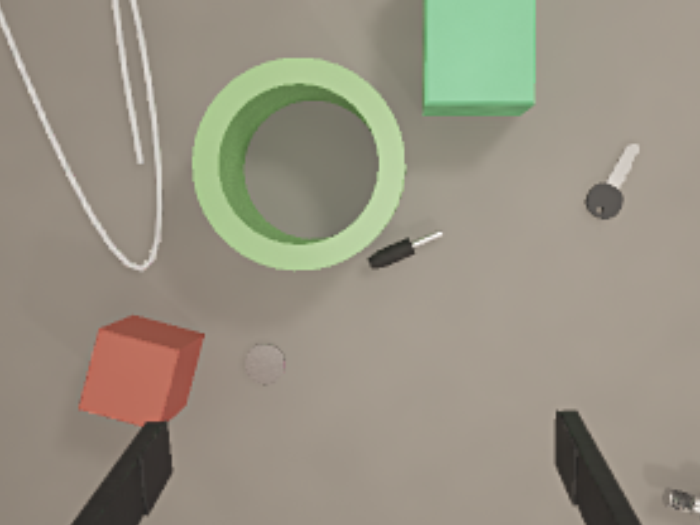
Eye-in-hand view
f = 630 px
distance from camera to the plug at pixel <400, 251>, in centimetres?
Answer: 33.5 cm
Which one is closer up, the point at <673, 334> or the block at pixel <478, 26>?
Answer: The block at pixel <478, 26>
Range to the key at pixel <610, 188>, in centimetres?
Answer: 32.7 cm
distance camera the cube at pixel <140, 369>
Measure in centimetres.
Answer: 32.1 cm
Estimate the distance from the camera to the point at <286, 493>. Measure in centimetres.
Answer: 36.3 cm
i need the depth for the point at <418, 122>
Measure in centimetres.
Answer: 33.7 cm
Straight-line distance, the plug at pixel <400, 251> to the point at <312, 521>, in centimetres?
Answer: 15.7 cm
